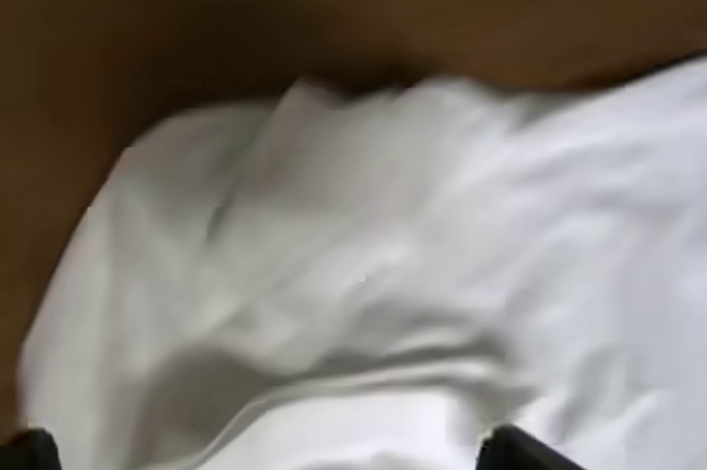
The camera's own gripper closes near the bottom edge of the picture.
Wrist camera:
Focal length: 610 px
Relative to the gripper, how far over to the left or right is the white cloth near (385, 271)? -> 4.8 centimeters right.
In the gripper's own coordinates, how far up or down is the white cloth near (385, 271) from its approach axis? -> Move the gripper 4.7 centimeters down.
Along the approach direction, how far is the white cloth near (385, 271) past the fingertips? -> 14.8 centimeters from the fingertips.
